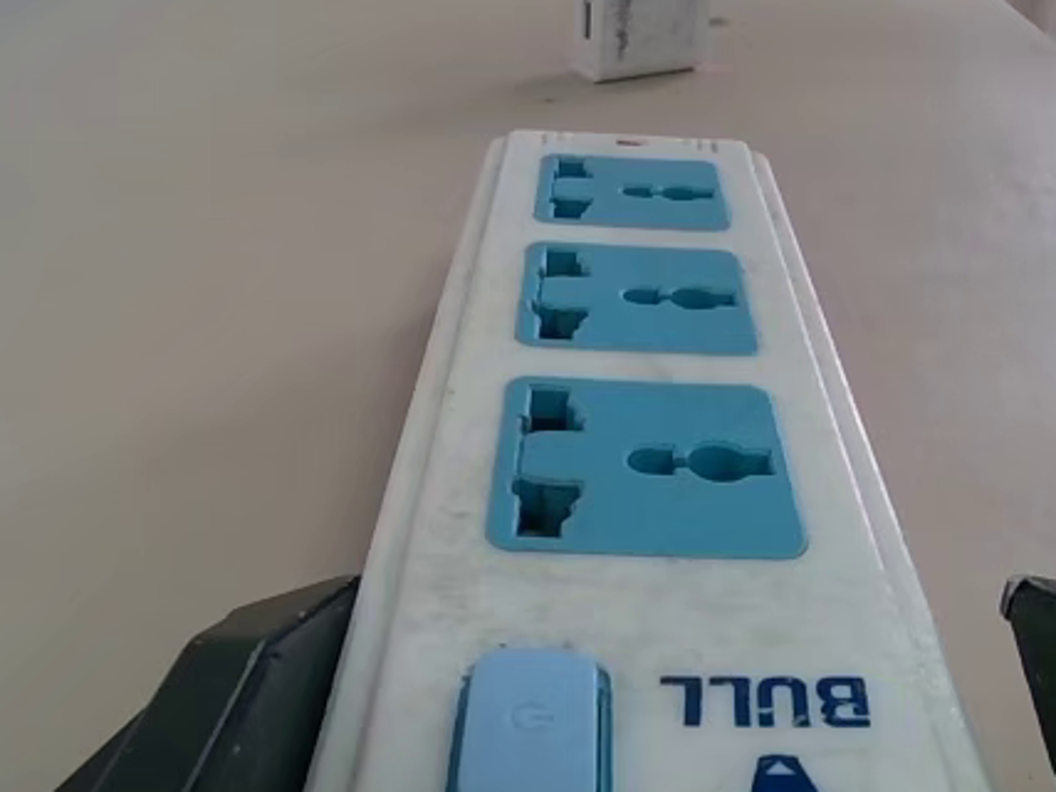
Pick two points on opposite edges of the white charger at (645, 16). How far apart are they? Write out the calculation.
Real span ≈ 4.5 cm
Edge pixels: (574, 16), (708, 16)
Span in the image = 708 − 574 = 134 px
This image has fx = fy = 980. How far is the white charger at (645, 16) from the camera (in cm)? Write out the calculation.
Depth = focal length × real span / span in the image = 980 × 4.5 / 134 = 32.9 cm
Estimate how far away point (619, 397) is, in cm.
11.6
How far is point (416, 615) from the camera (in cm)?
8.7
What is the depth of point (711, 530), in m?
0.098
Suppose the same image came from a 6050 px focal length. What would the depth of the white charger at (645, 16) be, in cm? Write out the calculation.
Depth = focal length × real span / span in the image = 6050 × 4.5 / 134 = 203.2 cm
